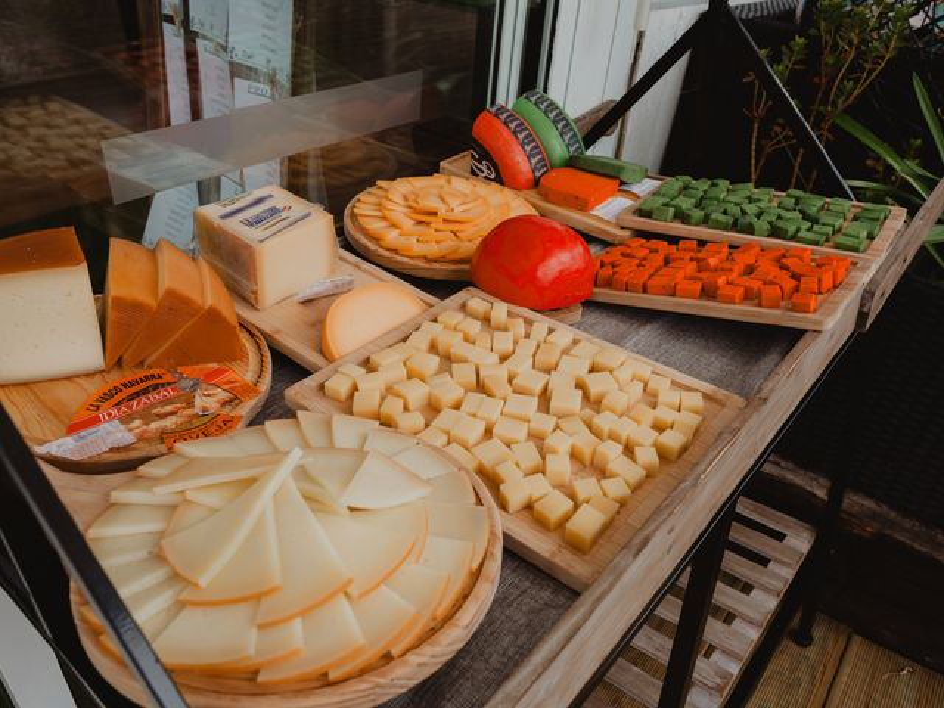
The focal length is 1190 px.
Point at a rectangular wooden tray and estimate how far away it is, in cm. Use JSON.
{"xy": [524, 522], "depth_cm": 102.3}
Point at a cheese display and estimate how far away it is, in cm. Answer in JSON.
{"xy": [292, 550], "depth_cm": 87.1}
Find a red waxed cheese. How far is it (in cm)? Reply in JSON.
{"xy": [534, 264], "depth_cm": 129.2}
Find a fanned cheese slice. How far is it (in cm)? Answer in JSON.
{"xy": [301, 562], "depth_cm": 86.6}
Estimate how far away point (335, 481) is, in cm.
93.2
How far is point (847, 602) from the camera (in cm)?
188.2
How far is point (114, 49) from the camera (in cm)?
127.7
